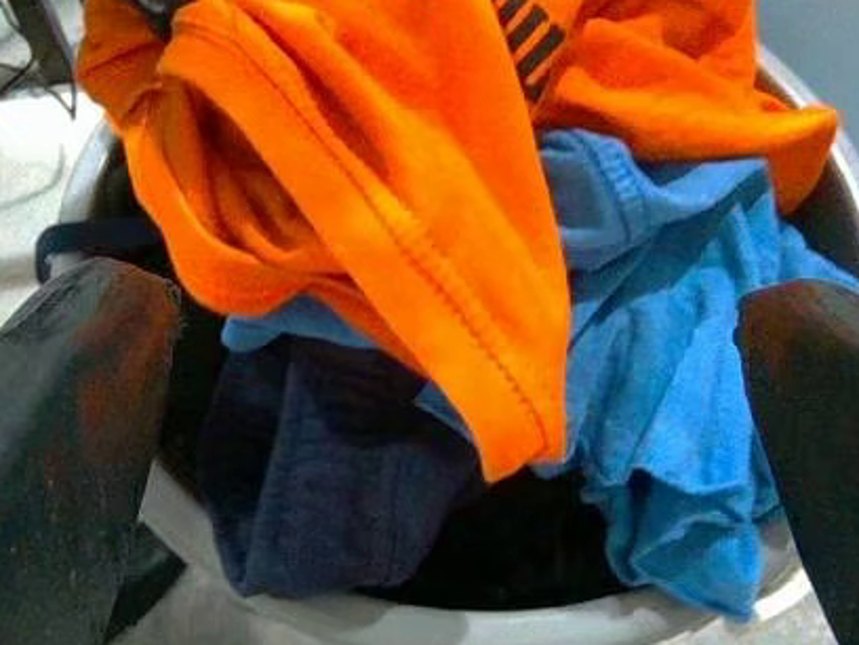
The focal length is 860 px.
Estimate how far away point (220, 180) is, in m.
0.226
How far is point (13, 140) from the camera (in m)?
1.072
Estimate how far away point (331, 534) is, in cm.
23.5
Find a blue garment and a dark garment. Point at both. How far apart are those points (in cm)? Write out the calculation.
Blue garment: pixel (666, 245), depth ~ 26.9 cm
Dark garment: pixel (329, 479), depth ~ 24.1 cm
Gap across the image ~ 12.3 cm
Depth gap = 26.9 - 24.1 = 2.8 cm
Total distance = sqrt(gap across the image**2 + depth gap**2) = sqrt(12.3**2 + 2.8**2) = 12.6 cm
